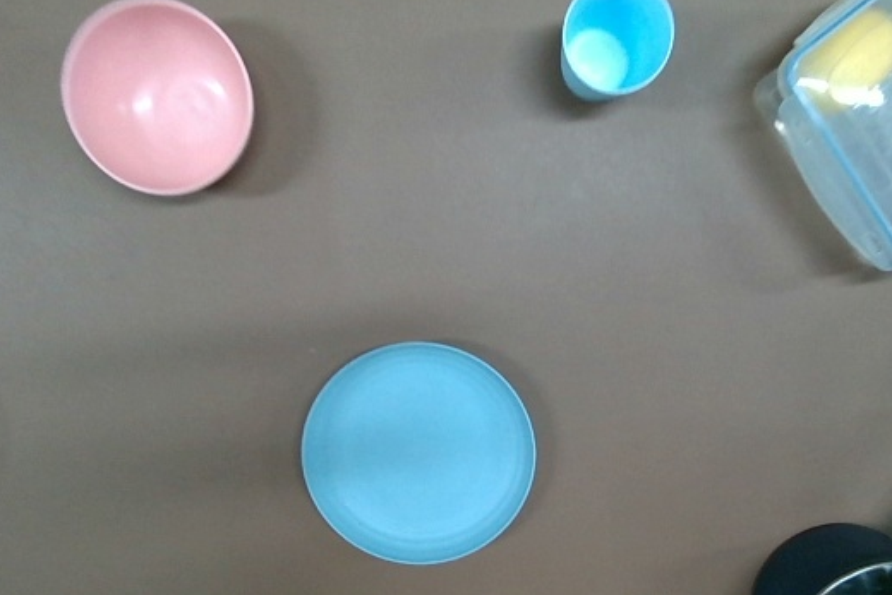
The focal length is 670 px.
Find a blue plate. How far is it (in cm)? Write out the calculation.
Position in the image: (419, 441)
Edge pixels: (302, 453), (534, 453)
Size in the image = 534 - 302 = 232 px
Physical size ≈ 20.2 cm
Distance from the camera = focal length × physical size / size in the image = 670 × 20.2 / 232 = 58.3 cm
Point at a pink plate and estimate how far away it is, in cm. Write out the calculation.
Position in the image: (156, 81)
Edge pixels: (92, 159), (221, 30)
Size in the image = √((221 - 92)² + (159 - 30)²) = 182 px
Physical size ≈ 13.7 cm
Distance from the camera = focal length × physical size / size in the image = 670 × 13.7 / 182 = 50.4 cm
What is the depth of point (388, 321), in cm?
56.7
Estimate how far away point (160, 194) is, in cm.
50.5
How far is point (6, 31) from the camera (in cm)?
51.4
